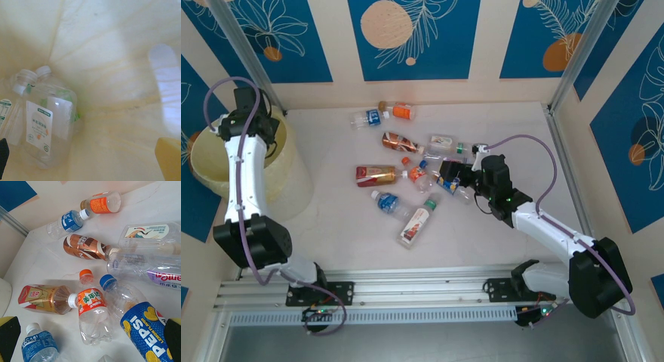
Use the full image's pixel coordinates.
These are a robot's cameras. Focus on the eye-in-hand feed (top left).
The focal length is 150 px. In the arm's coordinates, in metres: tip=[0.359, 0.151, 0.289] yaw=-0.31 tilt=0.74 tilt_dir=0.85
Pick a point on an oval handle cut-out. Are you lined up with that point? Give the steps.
Oval handle cut-out: pixel (169, 90)
Spot straight below the gripper: (47, 131)
Offset right in the image: about 0.096 m
Offset up in the image: about 0.043 m
Image right, in the arm's axes = (cos(yaw), sin(yaw)) = (cos(-0.31), sin(-0.31)) = (0.952, -0.305)
Image up, in the arm's axes = (-sin(yaw), cos(yaw)) = (0.305, 0.952)
Move = offset right * image right + offset up * image up = 0.096 * (0.952, -0.305) + 0.043 * (0.305, 0.952) = (0.105, 0.012) m
Goal = tip + move = (0.359, 0.151) + (0.105, 0.012) = (0.464, 0.163) m
Distance to move = sqrt(0.105^2 + 0.012^2) = 0.106 m
Lined up (within 0.02 m)? 0.106 >= 0.02, so no
